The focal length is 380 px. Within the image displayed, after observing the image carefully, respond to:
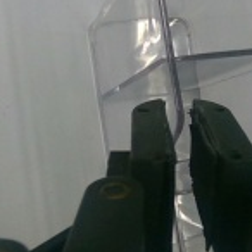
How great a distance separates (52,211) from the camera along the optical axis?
0.624 feet

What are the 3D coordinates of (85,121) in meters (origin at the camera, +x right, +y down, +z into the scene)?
(-0.021, -0.002, 0.197)

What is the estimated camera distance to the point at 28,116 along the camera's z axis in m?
0.189

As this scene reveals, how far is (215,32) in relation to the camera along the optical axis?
216 millimetres

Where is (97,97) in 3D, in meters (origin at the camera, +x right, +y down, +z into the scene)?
(-0.015, -0.015, 0.199)

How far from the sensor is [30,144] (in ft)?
0.620

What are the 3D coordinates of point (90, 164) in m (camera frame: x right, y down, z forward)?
(-0.018, 0.020, 0.196)

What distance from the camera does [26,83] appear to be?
190mm

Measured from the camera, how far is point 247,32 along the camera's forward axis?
219 millimetres

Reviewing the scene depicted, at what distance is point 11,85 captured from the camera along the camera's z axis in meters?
0.188

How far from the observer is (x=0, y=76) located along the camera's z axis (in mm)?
187

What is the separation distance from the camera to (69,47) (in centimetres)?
19.7

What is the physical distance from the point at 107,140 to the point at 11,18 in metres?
0.079
